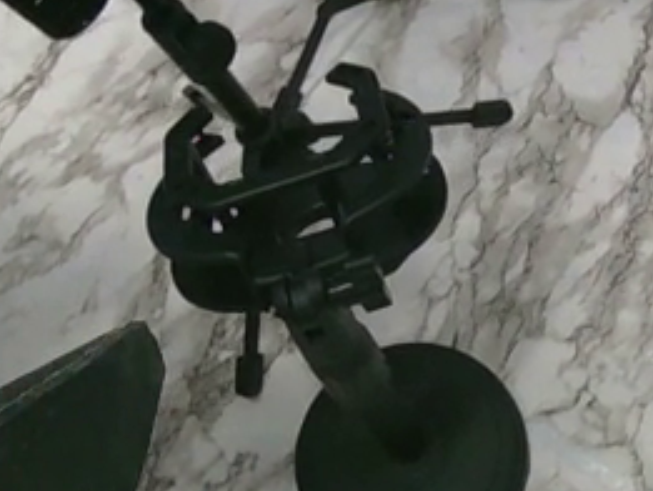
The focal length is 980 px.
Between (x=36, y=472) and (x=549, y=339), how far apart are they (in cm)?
39.1

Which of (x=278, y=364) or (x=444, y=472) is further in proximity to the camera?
(x=278, y=364)

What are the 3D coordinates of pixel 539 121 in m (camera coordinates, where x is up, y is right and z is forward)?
(0.069, 0.119, 0.537)

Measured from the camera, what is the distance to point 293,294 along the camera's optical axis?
0.31 m

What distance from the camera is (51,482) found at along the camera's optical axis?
11.8 cm

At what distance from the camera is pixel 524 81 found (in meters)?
0.55

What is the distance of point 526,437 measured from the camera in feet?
1.50

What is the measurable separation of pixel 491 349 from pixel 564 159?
11.6 cm

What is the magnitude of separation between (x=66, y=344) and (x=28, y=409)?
1.462 feet

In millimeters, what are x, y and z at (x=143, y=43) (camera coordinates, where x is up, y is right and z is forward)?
(126, -111, 635)

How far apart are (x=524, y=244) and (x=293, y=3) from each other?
0.742ft

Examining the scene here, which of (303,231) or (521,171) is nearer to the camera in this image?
(303,231)

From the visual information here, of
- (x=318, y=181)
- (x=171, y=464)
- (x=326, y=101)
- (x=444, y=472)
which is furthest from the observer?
(x=326, y=101)

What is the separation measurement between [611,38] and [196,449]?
1.054 ft

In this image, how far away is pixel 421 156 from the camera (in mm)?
341

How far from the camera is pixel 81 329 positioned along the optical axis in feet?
1.80

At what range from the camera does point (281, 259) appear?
330 mm

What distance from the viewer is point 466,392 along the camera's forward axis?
1.517ft

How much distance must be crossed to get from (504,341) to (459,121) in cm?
13.5

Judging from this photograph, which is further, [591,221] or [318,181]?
[591,221]

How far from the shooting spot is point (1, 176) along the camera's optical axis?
612 millimetres

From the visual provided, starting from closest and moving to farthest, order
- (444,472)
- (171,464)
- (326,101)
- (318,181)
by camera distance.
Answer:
(318,181), (444,472), (171,464), (326,101)

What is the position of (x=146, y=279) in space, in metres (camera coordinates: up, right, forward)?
(-0.018, -0.095, 0.553)
